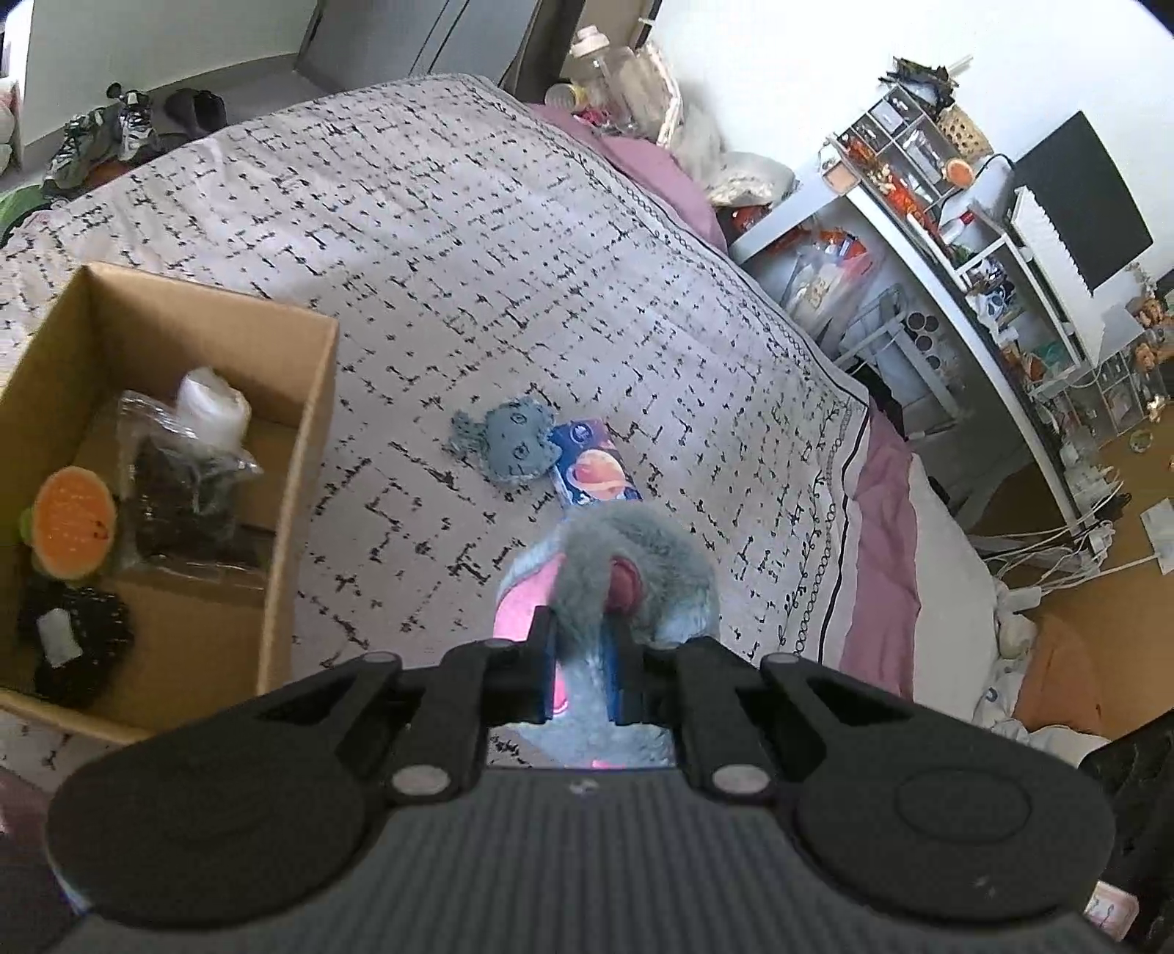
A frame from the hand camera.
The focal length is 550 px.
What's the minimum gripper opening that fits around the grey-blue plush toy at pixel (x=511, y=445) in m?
0.060 metres.
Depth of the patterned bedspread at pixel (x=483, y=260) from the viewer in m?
0.442 metres.
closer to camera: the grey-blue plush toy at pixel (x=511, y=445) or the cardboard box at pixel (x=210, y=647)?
The cardboard box.
